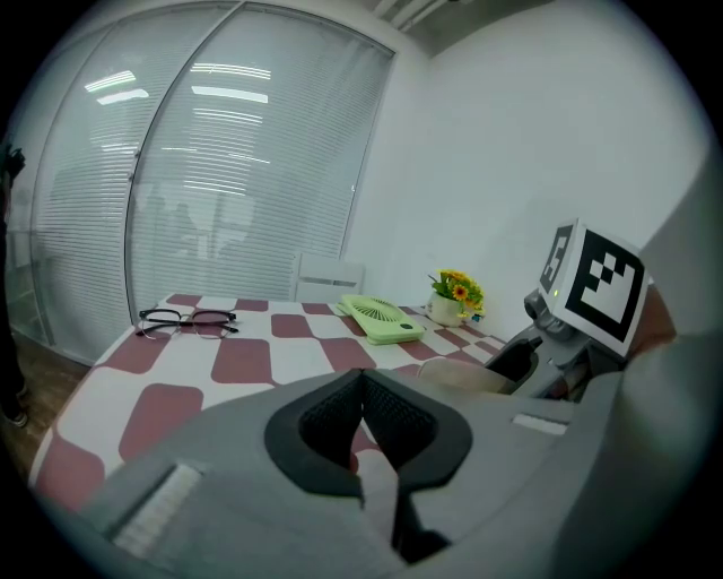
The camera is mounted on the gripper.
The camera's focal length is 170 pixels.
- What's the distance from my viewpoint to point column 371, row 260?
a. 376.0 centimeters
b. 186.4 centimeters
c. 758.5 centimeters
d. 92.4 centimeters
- d.
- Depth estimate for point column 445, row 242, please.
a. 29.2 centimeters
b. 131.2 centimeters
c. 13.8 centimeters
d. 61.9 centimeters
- d.
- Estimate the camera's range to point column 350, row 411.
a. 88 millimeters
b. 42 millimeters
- a.
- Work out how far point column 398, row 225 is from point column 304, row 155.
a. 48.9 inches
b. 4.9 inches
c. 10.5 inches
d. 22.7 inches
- d.
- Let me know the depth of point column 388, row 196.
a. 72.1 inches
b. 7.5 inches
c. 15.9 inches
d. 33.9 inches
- d.
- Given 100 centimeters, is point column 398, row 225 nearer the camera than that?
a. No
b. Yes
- b.
